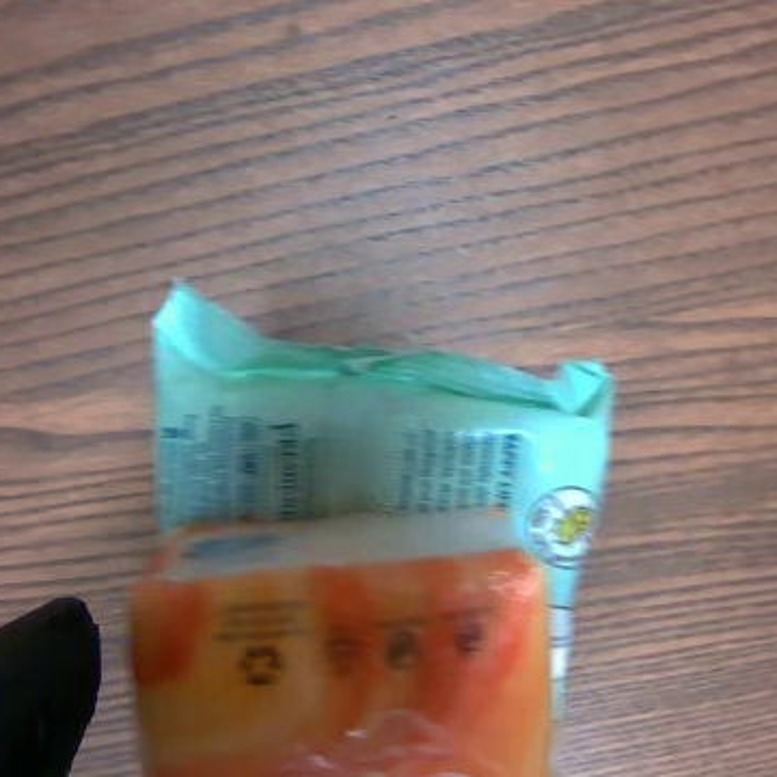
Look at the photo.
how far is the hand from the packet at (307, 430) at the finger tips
About 0.037 metres.
